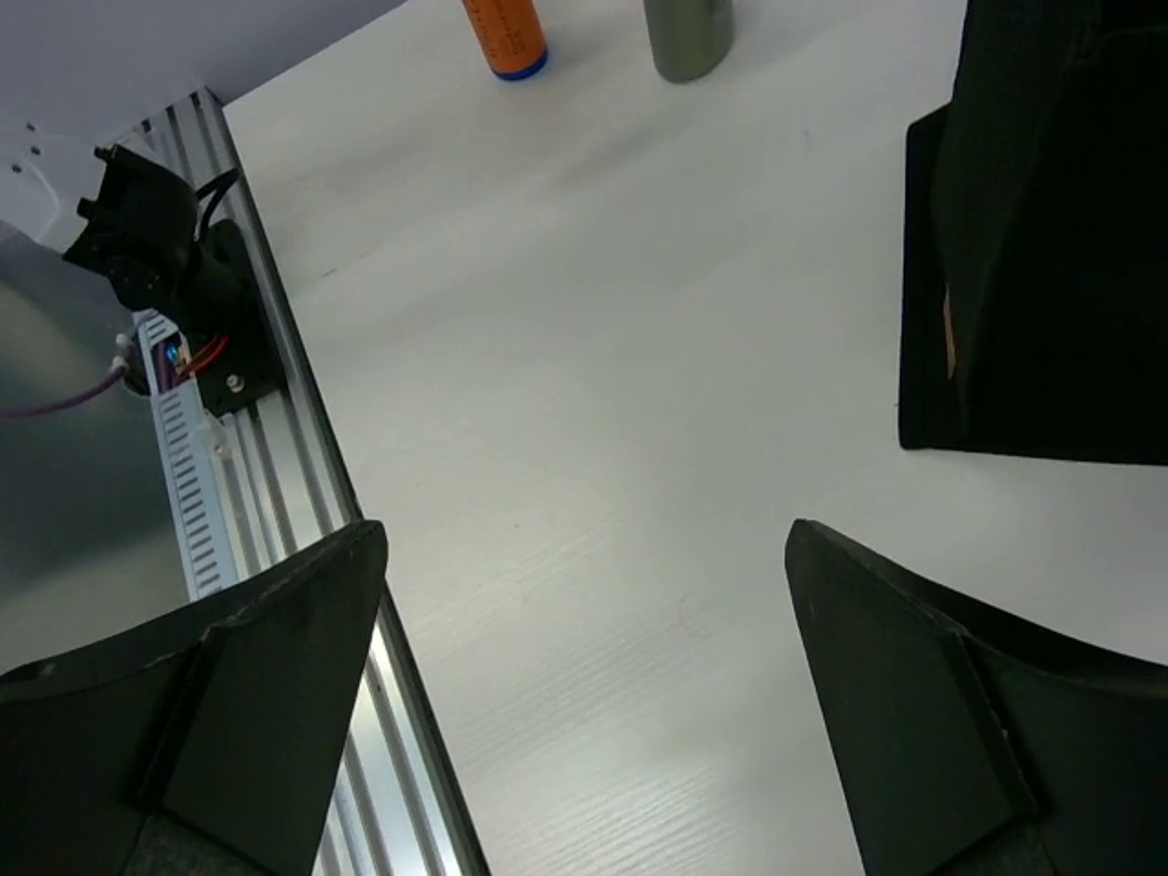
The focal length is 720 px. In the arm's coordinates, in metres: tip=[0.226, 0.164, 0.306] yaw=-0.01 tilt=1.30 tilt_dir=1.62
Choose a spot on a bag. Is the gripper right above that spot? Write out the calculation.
Bag: pixel (1041, 238)
Spot straight below the gripper: (701, 684)
Offset right in the picture ≈ 0.142 m
Offset up in the picture ≈ 0.119 m
Picture right, in the arm's axes = (cos(yaw), sin(yaw)) = (cos(-0.01), sin(-0.01)) = (1.000, -0.010)
Picture up, in the arm's axes = (-sin(yaw), cos(yaw)) = (0.010, 1.000)
Move = offset right * picture right + offset up * picture up = 0.142 * (1.000, -0.010) + 0.119 * (0.010, 1.000) = (0.143, 0.118) m
New position = tip + move = (0.226, 0.164) + (0.143, 0.118) = (0.369, 0.282) m
Distance to move = sqrt(0.143^2 + 0.118^2) = 0.185 m
Lined up (within 0.02 m)? 0.185 >= 0.02, so no
